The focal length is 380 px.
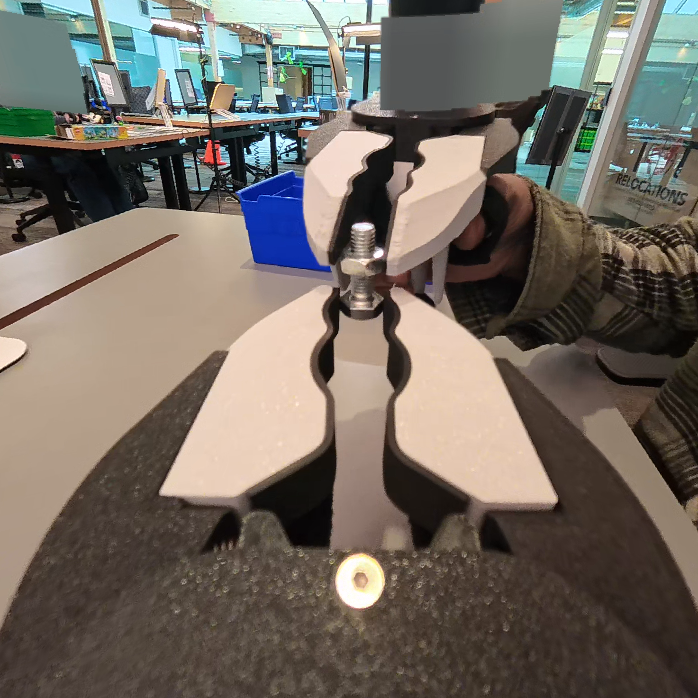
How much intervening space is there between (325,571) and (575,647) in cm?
3.1

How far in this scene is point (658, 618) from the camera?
0.169 ft

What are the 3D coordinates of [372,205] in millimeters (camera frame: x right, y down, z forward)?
(11, -65, 165)

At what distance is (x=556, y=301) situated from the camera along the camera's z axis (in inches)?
9.83

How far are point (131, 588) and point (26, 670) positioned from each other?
0.012 m

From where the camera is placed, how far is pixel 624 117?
10.683 feet

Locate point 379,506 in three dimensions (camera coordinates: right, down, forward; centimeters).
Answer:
(2.0, 9.4, 23.9)

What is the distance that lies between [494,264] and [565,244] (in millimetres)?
48

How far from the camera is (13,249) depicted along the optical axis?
101.55 inches

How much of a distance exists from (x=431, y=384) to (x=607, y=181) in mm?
4864

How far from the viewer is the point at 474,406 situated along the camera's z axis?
0.265ft

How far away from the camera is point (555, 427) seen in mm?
76

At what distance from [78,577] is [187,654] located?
2.2 centimetres

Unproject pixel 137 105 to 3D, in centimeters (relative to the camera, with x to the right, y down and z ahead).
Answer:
(-205.8, -239.7, 364.2)

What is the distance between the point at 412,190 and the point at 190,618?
0.389 ft

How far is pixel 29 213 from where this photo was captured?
9.561 ft

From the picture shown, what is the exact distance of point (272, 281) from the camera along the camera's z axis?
51.0 centimetres

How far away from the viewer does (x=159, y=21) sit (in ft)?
8.034
